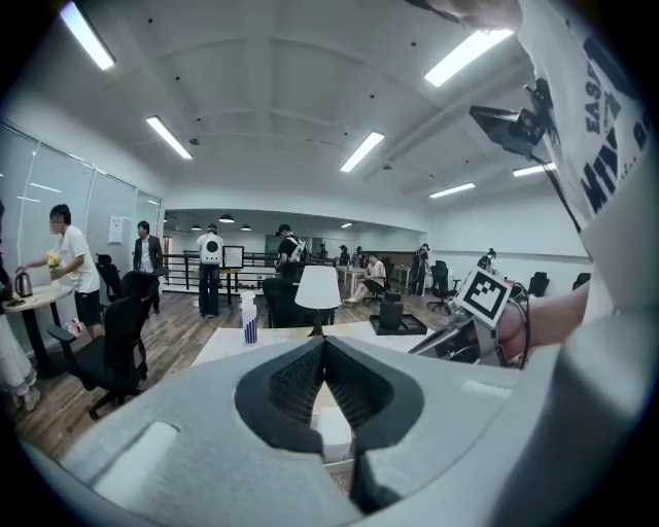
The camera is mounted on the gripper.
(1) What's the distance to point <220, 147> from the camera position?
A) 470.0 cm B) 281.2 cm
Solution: B
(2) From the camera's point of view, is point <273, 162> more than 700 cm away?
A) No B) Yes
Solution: A
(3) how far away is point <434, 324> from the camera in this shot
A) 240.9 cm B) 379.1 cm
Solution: A
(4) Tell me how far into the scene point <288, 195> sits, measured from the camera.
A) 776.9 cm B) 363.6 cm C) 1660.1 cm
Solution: B
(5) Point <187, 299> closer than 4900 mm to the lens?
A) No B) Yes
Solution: B
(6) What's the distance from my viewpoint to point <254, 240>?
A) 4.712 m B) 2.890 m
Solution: A
